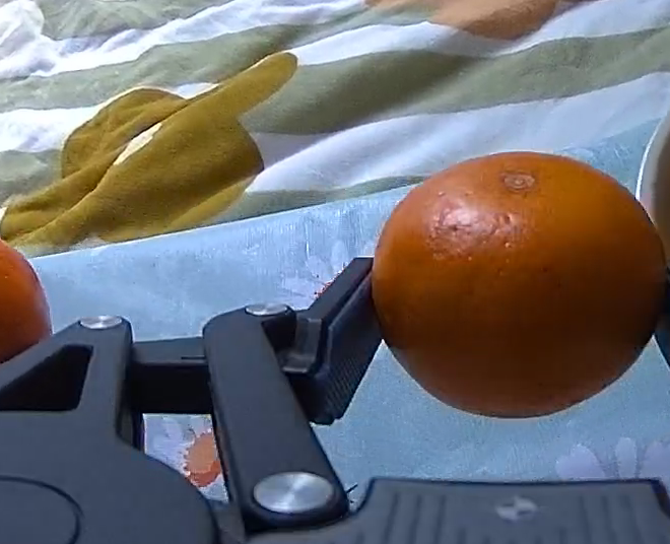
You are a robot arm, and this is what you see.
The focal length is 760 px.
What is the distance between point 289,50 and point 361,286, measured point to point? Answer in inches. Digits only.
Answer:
24.8
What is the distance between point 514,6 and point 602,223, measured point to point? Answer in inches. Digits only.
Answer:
24.1
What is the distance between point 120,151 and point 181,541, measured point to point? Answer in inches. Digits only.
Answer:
25.5
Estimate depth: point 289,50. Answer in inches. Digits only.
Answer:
28.4
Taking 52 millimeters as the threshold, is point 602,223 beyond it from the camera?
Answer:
Yes
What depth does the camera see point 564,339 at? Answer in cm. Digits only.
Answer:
11.4
